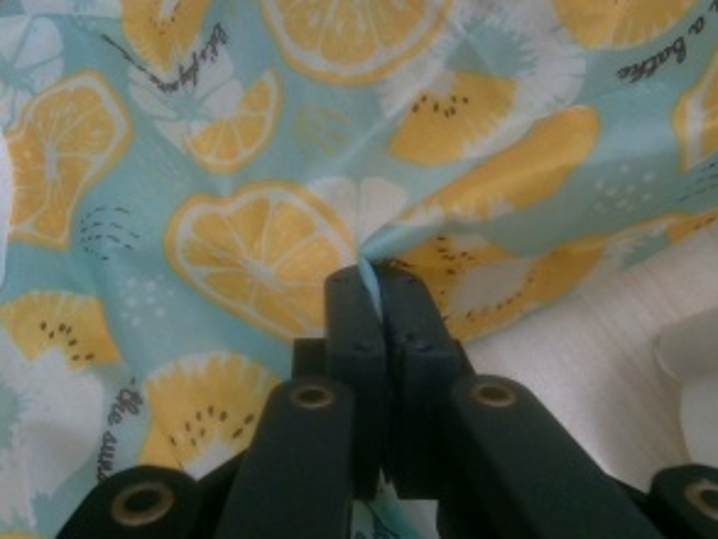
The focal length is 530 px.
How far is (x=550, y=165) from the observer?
117mm

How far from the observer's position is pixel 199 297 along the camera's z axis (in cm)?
13.1

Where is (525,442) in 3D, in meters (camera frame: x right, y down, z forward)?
(0.019, 0.020, 0.062)

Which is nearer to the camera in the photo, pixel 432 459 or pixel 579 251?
pixel 432 459

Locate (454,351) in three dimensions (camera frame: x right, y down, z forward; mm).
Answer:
(13, 12, 77)

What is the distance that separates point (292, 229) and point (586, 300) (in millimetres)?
80

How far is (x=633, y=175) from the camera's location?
0.119 m

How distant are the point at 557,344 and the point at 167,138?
12.7 centimetres

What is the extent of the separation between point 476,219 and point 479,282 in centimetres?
2.1

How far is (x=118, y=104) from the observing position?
0.163 m

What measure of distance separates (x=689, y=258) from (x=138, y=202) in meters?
0.152

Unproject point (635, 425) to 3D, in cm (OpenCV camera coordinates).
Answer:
(6.9, 3.9, 13.8)

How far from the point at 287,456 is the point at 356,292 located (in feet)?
0.134

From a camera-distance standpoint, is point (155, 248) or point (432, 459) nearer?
point (432, 459)

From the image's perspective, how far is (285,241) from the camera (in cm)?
13.4

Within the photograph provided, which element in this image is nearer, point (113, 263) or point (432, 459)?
point (432, 459)

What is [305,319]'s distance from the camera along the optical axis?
5.03 inches

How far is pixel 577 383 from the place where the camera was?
14.1 cm

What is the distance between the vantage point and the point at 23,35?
0.170 m

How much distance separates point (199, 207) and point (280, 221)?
27 mm

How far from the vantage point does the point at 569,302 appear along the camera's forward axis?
14.6 centimetres
